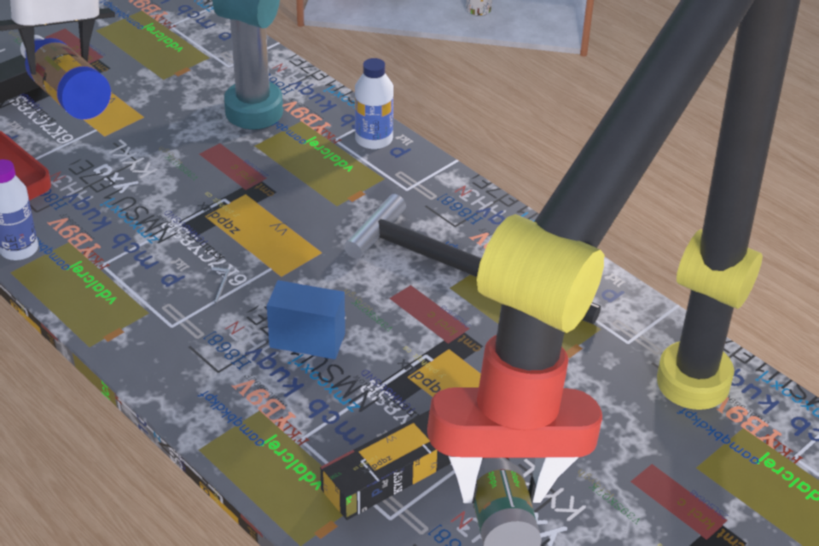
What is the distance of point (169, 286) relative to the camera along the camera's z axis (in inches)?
68.62

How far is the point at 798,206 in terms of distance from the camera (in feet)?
9.879

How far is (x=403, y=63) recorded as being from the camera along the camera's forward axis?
3.376m

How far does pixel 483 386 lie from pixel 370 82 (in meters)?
0.904

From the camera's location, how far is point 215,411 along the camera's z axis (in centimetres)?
159.3

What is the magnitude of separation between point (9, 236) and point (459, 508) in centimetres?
67.2

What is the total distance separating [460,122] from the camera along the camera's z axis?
10.522 feet

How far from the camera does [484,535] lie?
109.2 cm

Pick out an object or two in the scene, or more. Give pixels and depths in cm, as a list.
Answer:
- block [306, 319]: 162.2 cm

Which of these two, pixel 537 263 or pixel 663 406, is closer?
pixel 537 263

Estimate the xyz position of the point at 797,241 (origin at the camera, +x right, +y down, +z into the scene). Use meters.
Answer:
(0.809, -0.067, 2.927)

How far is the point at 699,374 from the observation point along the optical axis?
1591 mm

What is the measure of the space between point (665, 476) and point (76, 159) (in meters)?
0.915

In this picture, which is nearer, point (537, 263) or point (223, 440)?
point (537, 263)

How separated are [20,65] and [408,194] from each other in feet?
2.001

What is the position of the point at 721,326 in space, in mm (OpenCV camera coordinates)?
(342, 59, 1541)

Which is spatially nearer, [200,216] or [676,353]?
[676,353]

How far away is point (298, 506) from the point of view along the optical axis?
58.92 inches
